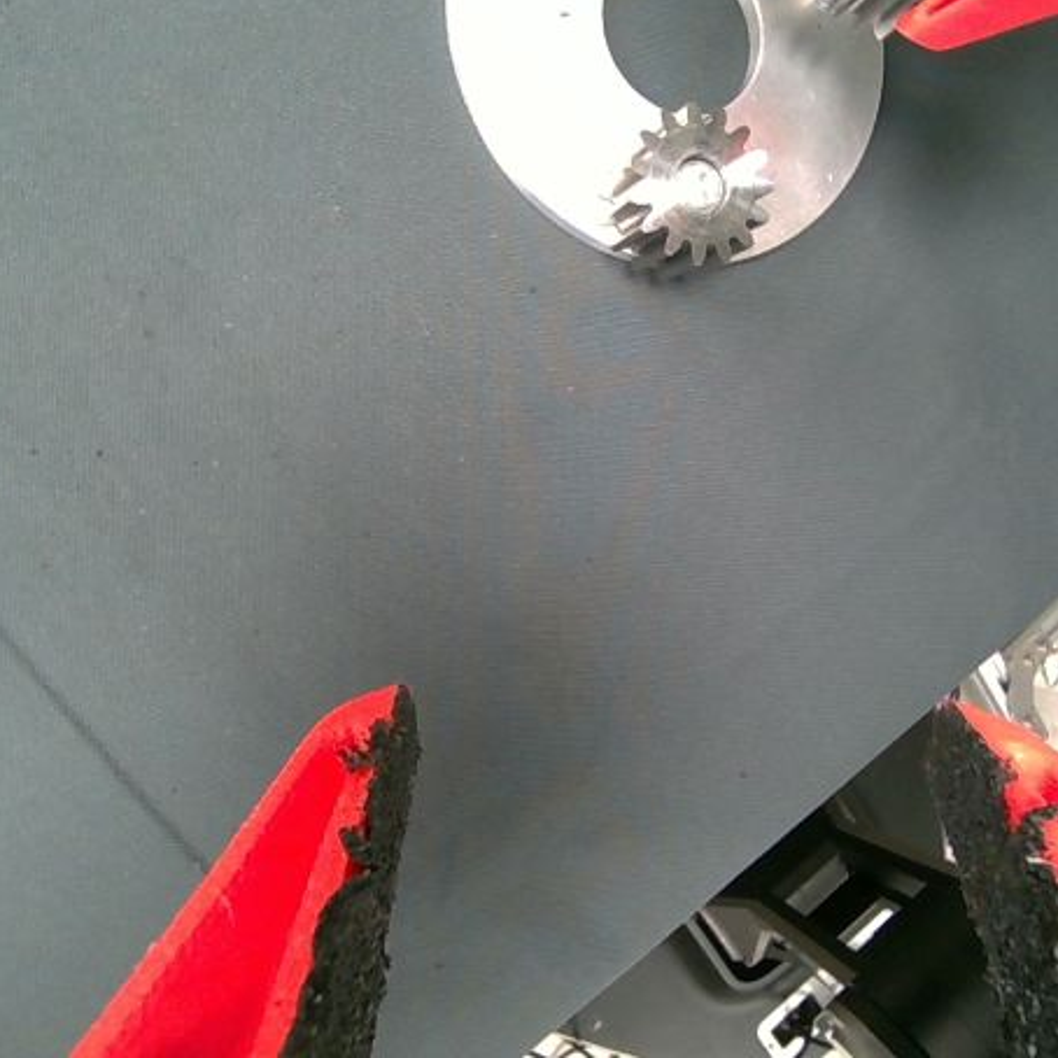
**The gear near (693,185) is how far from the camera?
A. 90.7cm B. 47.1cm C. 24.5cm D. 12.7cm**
C

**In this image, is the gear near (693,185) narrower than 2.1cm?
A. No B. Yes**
A

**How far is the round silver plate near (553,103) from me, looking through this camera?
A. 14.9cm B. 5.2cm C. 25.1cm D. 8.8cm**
C

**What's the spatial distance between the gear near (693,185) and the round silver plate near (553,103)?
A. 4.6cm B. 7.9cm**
A

